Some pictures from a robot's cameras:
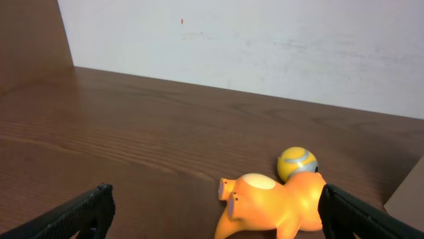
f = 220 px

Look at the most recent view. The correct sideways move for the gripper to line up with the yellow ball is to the right.
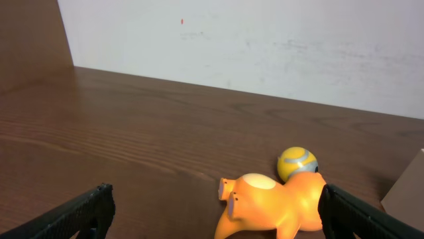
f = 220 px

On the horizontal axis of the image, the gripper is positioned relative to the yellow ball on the left.
